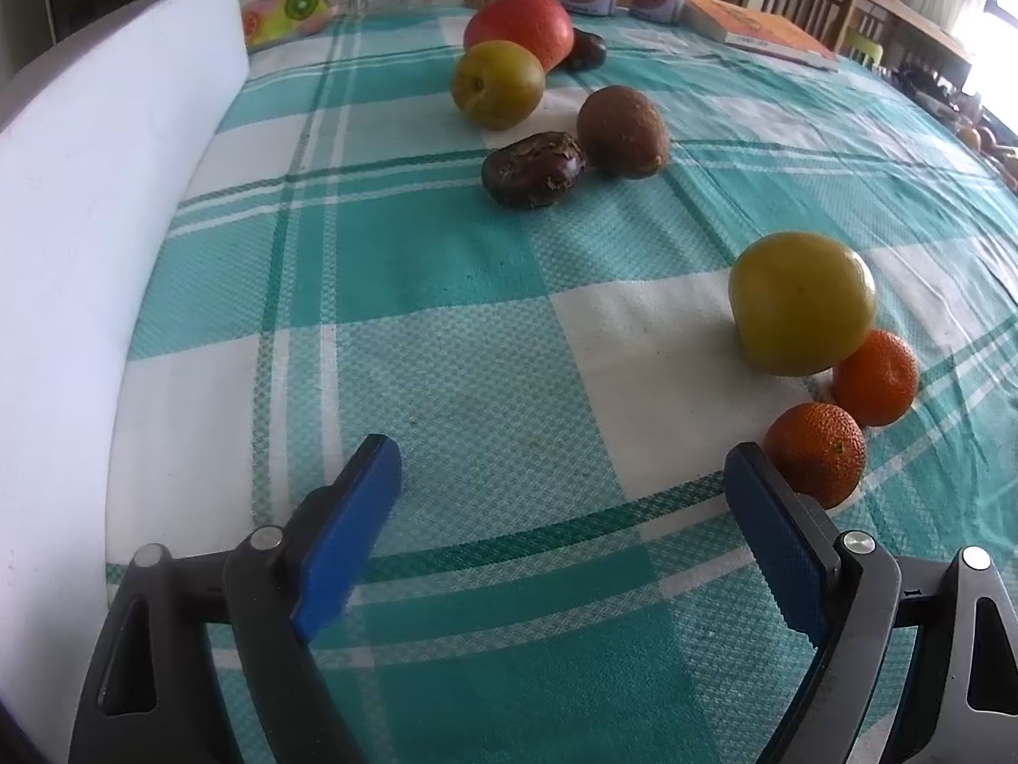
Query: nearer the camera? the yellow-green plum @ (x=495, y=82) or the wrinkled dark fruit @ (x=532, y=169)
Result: The wrinkled dark fruit, I think.
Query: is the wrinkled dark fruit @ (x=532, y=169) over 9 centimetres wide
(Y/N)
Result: N.
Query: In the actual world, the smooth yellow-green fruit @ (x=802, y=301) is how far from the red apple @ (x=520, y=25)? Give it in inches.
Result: Around 8.5 inches, point to point.
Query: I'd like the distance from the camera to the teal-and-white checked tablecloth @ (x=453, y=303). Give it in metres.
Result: The camera is 0.152 metres from the teal-and-white checked tablecloth @ (x=453, y=303).
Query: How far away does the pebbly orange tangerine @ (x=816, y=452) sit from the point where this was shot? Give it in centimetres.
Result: The camera is 10.5 centimetres from the pebbly orange tangerine @ (x=816, y=452).
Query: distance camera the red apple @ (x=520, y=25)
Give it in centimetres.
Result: 22.7 centimetres from the camera.
